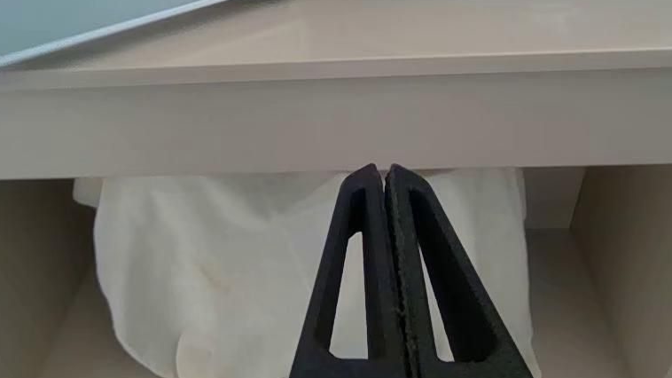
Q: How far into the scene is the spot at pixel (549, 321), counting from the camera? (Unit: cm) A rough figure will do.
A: Roughly 81 cm.
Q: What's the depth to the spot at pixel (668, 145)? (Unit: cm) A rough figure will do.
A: Close to 46 cm.
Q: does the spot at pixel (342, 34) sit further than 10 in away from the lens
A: yep
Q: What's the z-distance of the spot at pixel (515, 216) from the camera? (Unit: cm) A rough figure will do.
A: Roughly 67 cm.
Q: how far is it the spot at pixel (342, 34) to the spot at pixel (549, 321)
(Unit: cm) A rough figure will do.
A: The distance is about 56 cm.
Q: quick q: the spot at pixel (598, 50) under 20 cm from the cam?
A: nope
